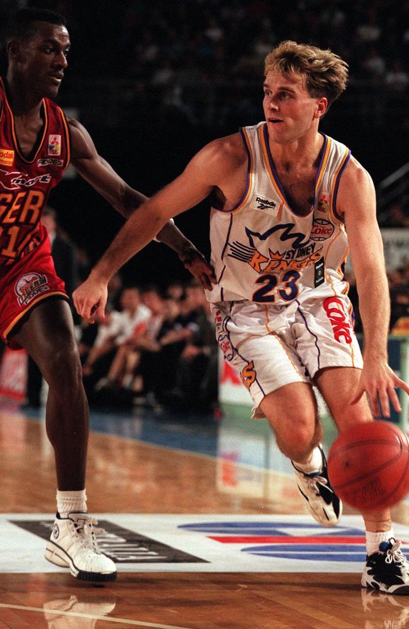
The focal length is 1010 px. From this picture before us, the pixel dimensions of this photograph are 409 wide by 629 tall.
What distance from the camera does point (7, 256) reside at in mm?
4184

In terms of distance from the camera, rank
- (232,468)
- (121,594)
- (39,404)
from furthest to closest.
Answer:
1. (39,404)
2. (232,468)
3. (121,594)

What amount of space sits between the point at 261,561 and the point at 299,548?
1.23 ft

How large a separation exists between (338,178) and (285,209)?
0.24 m

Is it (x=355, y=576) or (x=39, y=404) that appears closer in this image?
(x=355, y=576)

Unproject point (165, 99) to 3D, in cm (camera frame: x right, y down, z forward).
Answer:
(-60, -331, 1559)

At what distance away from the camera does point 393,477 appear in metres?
3.53

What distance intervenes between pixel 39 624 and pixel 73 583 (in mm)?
662

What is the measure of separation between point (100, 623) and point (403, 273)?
31.0 ft

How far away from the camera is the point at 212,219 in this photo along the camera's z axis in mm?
4281

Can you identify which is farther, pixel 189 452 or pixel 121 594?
pixel 189 452

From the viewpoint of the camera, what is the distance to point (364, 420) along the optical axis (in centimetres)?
394

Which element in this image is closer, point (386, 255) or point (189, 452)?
point (189, 452)

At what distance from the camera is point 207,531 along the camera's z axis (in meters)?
5.04

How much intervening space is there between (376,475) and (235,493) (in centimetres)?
297

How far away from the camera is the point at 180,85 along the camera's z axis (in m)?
15.3

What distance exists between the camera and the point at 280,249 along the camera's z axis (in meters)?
4.16

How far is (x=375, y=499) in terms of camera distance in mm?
3564

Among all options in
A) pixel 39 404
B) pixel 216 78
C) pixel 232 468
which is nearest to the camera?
pixel 232 468

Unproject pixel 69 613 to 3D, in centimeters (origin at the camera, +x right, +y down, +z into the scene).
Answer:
(-45, 99, 336)

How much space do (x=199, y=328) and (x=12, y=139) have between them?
26.8ft

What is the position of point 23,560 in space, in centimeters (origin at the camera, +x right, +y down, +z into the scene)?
(-75, 102, 419)

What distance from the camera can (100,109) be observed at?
15.7 meters
